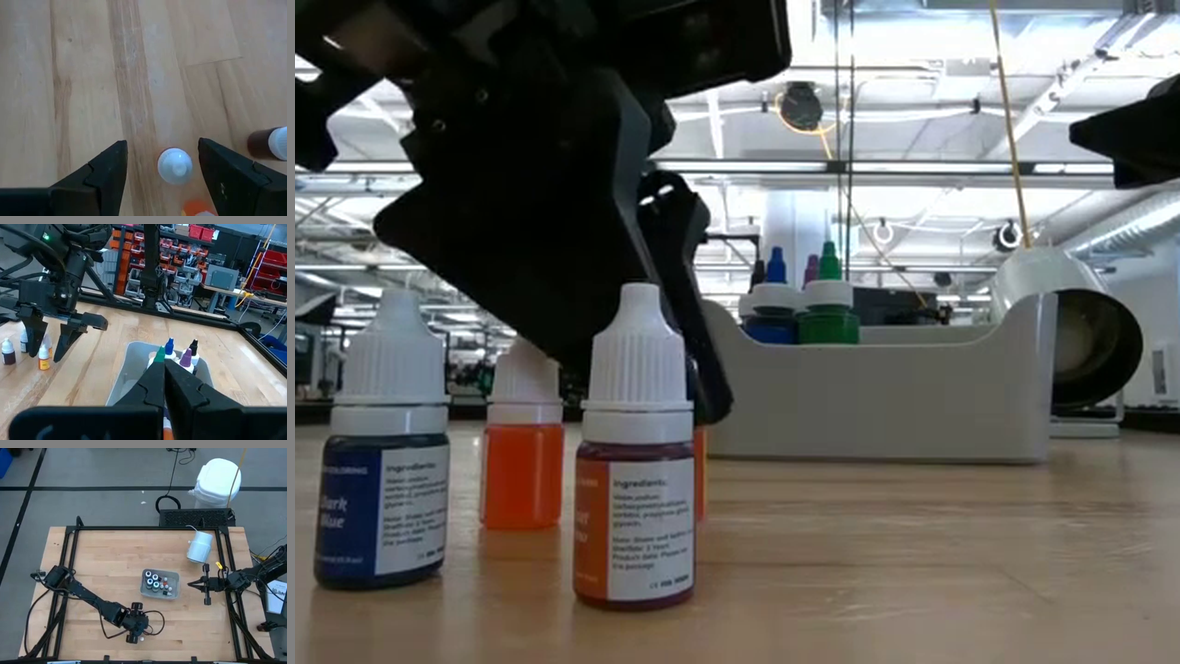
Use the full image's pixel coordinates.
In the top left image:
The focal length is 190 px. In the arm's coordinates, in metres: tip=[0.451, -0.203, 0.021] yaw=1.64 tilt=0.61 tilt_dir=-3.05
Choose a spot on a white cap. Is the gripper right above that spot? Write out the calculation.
White cap: at (175, 164)
Spot straight below the gripper: (159, 147)
Gap right in the image ≈ 0.005 m
Gap up in the image ≈ -0.011 m
Image right, in the arm's axes = (cos(yaw), sin(yaw)) = (cos(1.64), sin(1.64)) = (-0.069, 0.998)
Image up, in the arm's axes = (-sin(yaw), cos(yaw)) = (-0.998, -0.069)
Move = gap right × image right + gap up × image up = 0.005 × (-0.069, 0.998) + (-0.011) × (-0.998, -0.069) = (0.011, 0.006) m
Goal = tip + move = (0.451, -0.203) + (0.011, 0.006) = (0.462, -0.197) m
Length of the move = √(0.011² + 0.006²) = 0.013 m
Lined up (within 0.02 m)? 0.013 < 0.02, so yes
